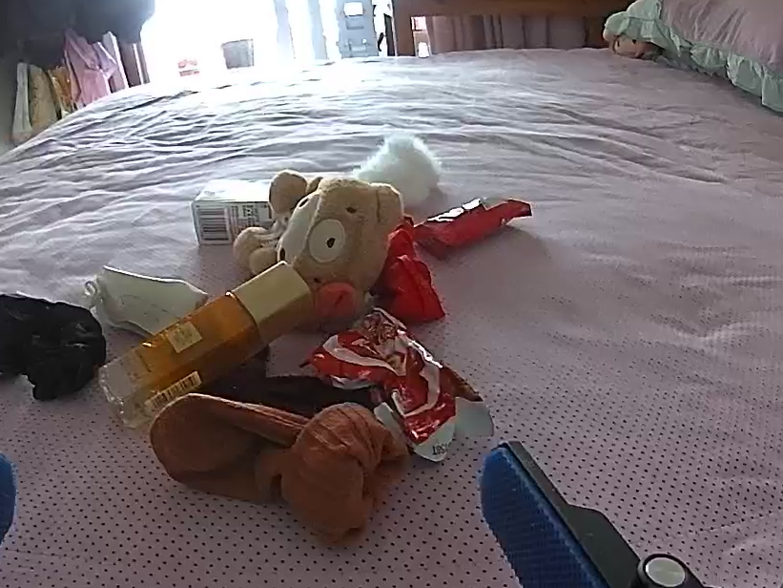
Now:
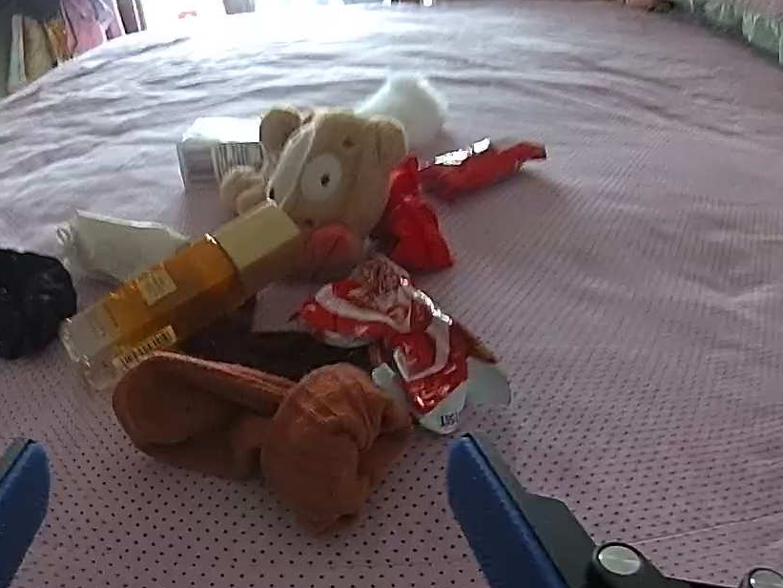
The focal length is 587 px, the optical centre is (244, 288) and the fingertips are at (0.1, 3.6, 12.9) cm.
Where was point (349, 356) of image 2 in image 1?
[354, 396]
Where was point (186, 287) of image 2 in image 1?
[210, 338]
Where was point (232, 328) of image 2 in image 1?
[249, 374]
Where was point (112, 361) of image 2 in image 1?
[144, 402]
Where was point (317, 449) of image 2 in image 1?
[329, 473]
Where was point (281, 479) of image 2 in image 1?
[299, 500]
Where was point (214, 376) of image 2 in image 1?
[239, 413]
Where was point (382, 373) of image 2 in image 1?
[382, 410]
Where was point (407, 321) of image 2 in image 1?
[403, 366]
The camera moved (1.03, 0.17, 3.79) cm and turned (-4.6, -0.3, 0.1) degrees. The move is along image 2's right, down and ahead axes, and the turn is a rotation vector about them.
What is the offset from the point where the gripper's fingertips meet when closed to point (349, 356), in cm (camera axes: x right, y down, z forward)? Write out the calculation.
In image 1: (354, 396)
Lens distortion: small
Corrected for the turn = (354, 396) rotated by (4.6, 0.3, -0.1) degrees = (356, 348)
Shift in y = 348 − 356 = -8 px, too small to triangulate
Depth ≈ 25.2 cm
Right of the camera = (x − centre x) × depth ÷ focal length = (349 − 244) × 25.2 ÷ 587 = 4.5 cm
Down from the camera = (y − centre y) × depth ÷ focal length = (356 − 288) × 25.2 ÷ 587 = 2.9 cm
From the fingertips = (right, down, depth) − fingertips = (4.5, 2.9, 25.2) − (0.1, 3.6, 12.9) = (4.4, -0.7, 12.3) cm
Between the fingers? no
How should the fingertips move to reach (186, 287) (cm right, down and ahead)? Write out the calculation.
In image 1: (210, 338)
Lens distortion: small
Corrected for the turn = (210, 338) rotated by (4.6, 0.3, -0.1) degrees = (213, 291)
Shift in x = 213 − 186 = 27 px
Pixels from centre = 213 − 244 = -31 px
Depth = (focal length × move right − pixels from centre × move ahead) ÷ shift = (587 × 1.03 − (-31) × 3.79) ÷ 27 = (604.61 − (-117.49)) ÷ 27 = 722.1 ÷ 27 = 26.7 cm
Right of the camera = (x − centre x) × depth ÷ focal length = (186 − 244) × 26.7 ÷ 587 = -2.6 cm
Down from the camera = (y − centre y) × depth ÷ focal length = (287 − 288) × 26.7 ÷ 587 = 0.0 cm
From the fingertips = (right, down, depth) − fingertips = (-2.6, 0.0, 26.7) − (0.1, 3.6, 12.9) = (-2.7, -3.6, 13.8) cm
Between the fingers? no
